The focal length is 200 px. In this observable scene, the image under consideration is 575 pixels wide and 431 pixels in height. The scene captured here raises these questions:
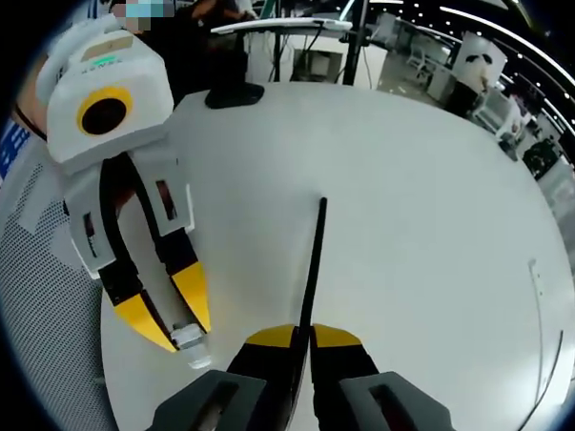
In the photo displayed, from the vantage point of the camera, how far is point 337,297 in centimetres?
13.3

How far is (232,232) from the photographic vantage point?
16.2 cm

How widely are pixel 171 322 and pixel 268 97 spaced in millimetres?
344

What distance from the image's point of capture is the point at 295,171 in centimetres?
20.2

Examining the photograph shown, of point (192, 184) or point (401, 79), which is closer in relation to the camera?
point (192, 184)

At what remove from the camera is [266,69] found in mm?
1230

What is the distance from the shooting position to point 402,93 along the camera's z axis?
7.335 ft

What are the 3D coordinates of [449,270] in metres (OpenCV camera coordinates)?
(0.155, 0.050, 0.142)

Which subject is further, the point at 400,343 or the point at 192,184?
the point at 192,184

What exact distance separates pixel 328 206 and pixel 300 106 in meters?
0.199

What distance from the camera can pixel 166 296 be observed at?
0.423ft

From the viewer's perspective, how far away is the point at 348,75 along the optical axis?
45.6cm

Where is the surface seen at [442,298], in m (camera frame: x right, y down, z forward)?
(0.137, 0.072, 0.127)

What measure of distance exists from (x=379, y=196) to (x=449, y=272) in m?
0.105

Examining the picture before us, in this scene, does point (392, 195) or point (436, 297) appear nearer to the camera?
point (436, 297)

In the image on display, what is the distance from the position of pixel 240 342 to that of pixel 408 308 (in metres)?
0.129

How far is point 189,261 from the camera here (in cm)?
10.7
